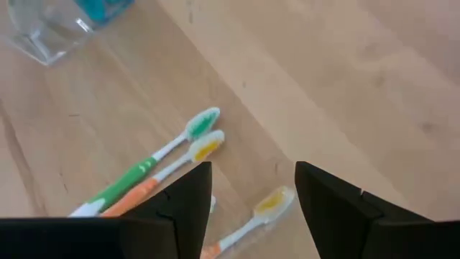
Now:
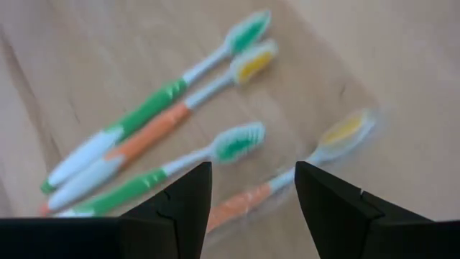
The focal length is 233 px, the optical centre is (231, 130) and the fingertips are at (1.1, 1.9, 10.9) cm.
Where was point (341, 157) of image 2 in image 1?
[271, 223]
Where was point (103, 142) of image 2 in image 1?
[89, 211]
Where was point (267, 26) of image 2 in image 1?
[217, 119]
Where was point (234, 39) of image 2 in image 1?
[191, 128]
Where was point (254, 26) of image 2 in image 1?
[205, 118]
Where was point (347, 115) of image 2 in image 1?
[276, 188]
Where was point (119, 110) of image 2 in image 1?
[103, 183]
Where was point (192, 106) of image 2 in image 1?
[160, 179]
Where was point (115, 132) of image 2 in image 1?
[97, 203]
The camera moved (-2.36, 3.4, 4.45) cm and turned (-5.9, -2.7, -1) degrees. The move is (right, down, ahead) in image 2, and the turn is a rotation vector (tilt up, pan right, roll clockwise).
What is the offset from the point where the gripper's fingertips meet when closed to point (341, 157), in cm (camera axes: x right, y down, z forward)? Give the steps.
In image 1: (271, 223)
Lens distortion: small
Without the rotation = (271, 223) rotated by (5.9, 2.7, 1) degrees = (279, 198)
Parallax in x = 279 - 341 = -62 px
Pixels from centre = 279 - 231 = 48 px
Depth = (focal length * move right - pixels from centre * move ahead) / parallax = (233 * (-2.36) - 48 * 4.45) / (-62) = (-549.88 - 213.6) / (-62) = -763.48 / (-62) = 12.3 cm
Right of the camera = (x - centre x) * depth / focal length = (341 - 231) * 12.3 / 233 = 5.8 cm
Down from the camera = (y - centre y) * depth / focal length = (157 - 130) * 12.3 / 233 = 1.4 cm
Offset = (right, down, depth) - fingertips = (5.8, 1.4, 12.3) - (1.1, 1.9, 10.9) = (4.7, -0.5, 1.4) cm
Between the fingers? maybe
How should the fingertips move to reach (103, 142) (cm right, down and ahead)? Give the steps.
In image 1: (89, 211)
Lens distortion: small
Without the rotation = (89, 211) rotated by (5.9, 2.7, 1) degrees = (106, 181)
Parallax in y = 181 - 142 = 39 px
Pixels from centre = 181 - 130 = 51 px
Depth = (focal length * move down - pixels from centre * move ahead) / parallax = (233 * 3.4 - 51 * 4.45) / 39 = (792.2 - 226.95) / 39 = 565.25 / 39 = 14.5 cm
Right of the camera = (x - centre x) * depth / focal length = (103 - 231) * 14.5 / 233 = -8.0 cm
Down from the camera = (y - centre y) * depth / focal length = (142 - 130) * 14.5 / 233 = 0.7 cm
Offset = (right, down, depth) - fingertips = (-8.0, 0.7, 14.5) - (1.1, 1.9, 10.9) = (-9.1, -1.2, 3.6) cm
Between the fingers? no
